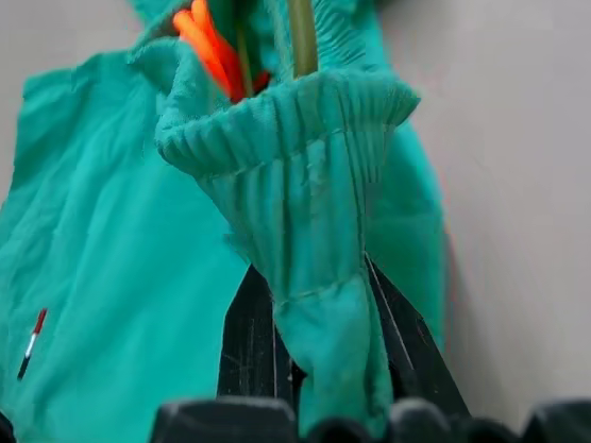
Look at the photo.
farther from camera: the spot at pixel (x=93, y=67) or the spot at pixel (x=202, y=149)?
[A] the spot at pixel (x=202, y=149)
[B] the spot at pixel (x=93, y=67)
B
What depth does the camera see the spot at pixel (x=365, y=155) at?
[A] 16.2 inches
[B] 4.8 inches
[C] 8.8 inches
[D] 2.6 inches
D
At what distance from the camera does the spot at pixel (x=303, y=19) appear?
[A] 2.8 inches
[B] 6.1 inches
A
Which is at a greater distance from the camera, the spot at pixel (x=362, y=419) or the spot at pixel (x=103, y=188)?
[A] the spot at pixel (x=362, y=419)
[B] the spot at pixel (x=103, y=188)
B
How far back from the lens is the spot at pixel (x=307, y=299)?
[A] 5.2 inches
[B] 2.5 inches
B
